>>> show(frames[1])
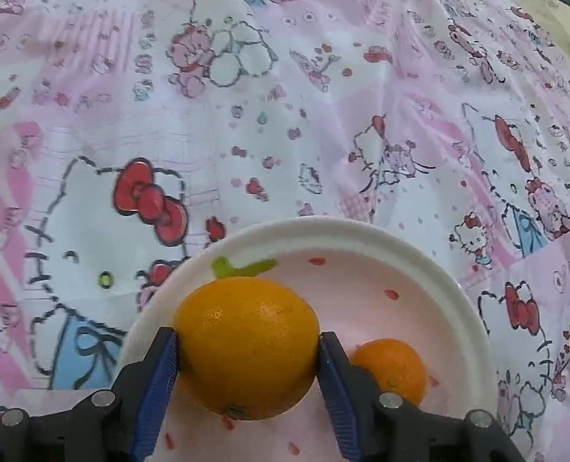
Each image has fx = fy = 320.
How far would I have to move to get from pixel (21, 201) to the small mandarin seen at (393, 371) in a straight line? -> 0.218 meters.
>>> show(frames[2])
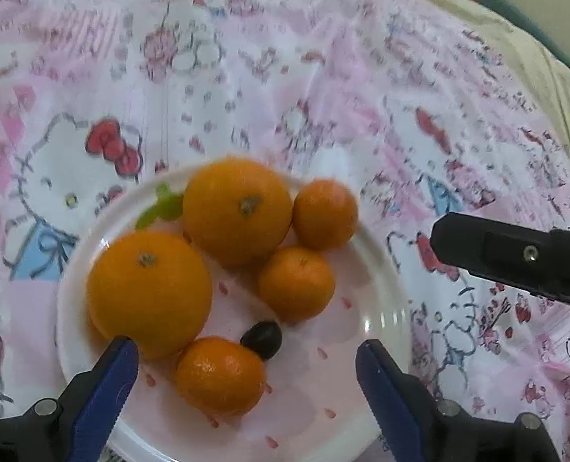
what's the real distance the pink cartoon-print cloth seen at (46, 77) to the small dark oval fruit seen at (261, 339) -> 0.276 meters.
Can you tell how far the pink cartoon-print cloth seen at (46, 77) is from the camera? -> 0.199 meters.
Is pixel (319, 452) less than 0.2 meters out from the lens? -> Yes.
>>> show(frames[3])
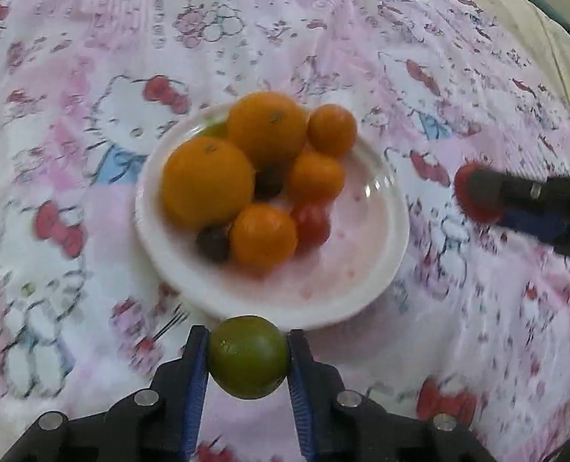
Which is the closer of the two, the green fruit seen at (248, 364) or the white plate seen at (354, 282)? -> The green fruit.
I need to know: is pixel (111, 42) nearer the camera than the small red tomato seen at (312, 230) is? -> No.
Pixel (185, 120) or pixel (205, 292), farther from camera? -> Pixel (185, 120).
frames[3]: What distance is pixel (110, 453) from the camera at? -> 0.047 meters.
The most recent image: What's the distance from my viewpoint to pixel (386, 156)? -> 0.277 meters.
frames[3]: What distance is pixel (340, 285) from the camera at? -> 0.215 meters.
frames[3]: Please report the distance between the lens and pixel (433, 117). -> 0.329 meters.
